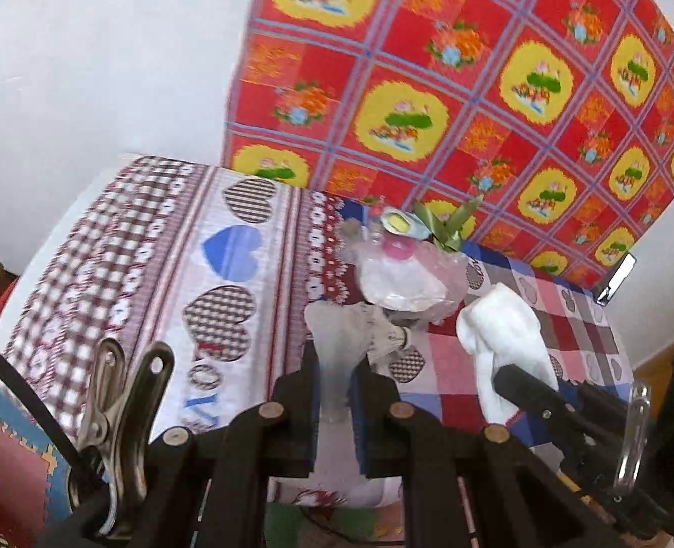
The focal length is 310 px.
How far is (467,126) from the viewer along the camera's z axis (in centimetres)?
35.8

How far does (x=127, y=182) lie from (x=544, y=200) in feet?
2.19

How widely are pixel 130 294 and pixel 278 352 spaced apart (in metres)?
0.17

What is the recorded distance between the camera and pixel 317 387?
9.5 cm

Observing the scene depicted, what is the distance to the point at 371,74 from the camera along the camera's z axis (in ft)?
1.03

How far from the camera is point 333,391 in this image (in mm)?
109

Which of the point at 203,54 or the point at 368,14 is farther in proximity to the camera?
the point at 203,54

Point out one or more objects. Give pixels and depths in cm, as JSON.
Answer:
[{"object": "green ribbon", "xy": [449, 224], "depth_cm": 47.8}, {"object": "bed", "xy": [152, 248], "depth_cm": 30.7}]

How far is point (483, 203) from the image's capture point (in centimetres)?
45.9

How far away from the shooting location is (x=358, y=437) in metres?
0.08

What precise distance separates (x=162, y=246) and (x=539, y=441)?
54.1 cm

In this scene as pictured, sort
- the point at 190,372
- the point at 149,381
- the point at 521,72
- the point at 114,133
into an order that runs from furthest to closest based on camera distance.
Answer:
the point at 114,133 → the point at 521,72 → the point at 190,372 → the point at 149,381

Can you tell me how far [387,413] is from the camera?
0.264ft

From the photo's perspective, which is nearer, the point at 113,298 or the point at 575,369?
the point at 113,298

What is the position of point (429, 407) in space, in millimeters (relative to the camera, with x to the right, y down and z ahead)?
(100, 144, 300)

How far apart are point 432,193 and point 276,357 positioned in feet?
1.11

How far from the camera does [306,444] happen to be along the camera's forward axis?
0.240 feet

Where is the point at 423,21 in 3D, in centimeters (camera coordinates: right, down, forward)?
(10.1, -28.7, 25.3)
